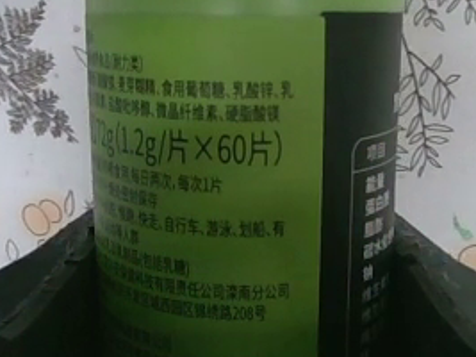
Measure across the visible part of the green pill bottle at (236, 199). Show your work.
True size ≈ 4.5 cm
Opposite edges: (95, 199), (393, 199)
Apparent size = 393 - 95 = 298 px
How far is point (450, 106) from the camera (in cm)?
16.1
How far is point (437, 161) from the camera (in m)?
0.17
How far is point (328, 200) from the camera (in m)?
0.09
